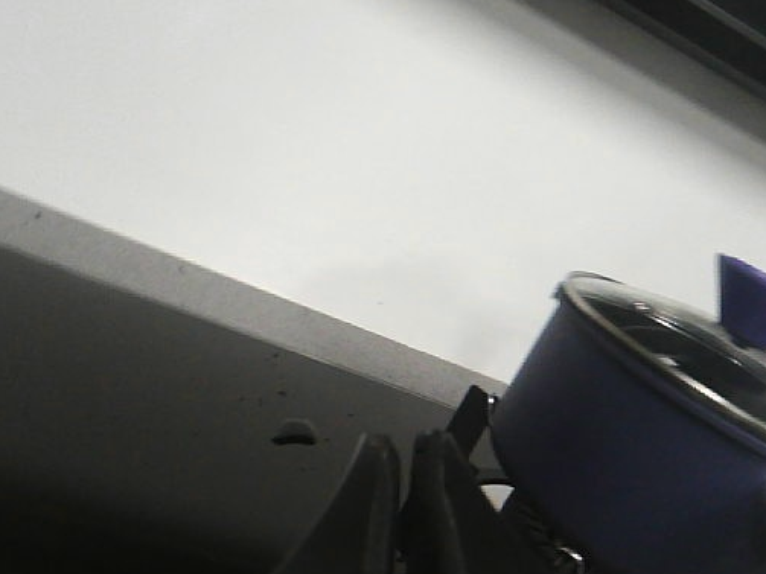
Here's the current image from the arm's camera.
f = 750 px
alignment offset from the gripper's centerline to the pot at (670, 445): 105 millimeters right, 94 millimeters down
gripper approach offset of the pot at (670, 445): 155 millimeters
